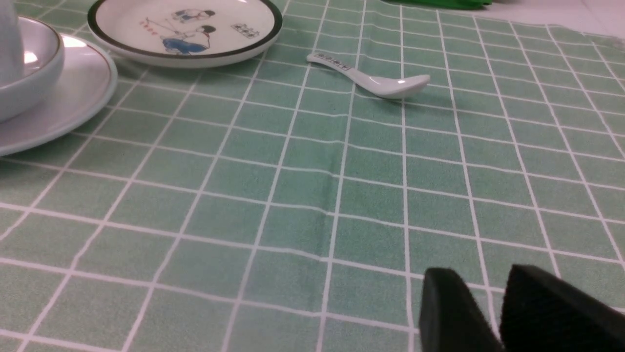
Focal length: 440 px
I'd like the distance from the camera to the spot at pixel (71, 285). 24.9 cm.
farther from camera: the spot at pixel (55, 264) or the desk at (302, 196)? The desk at (302, 196).
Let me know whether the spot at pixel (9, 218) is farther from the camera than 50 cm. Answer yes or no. No.
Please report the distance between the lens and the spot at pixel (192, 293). 25.3 cm.
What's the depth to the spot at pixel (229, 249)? 27.9 cm.
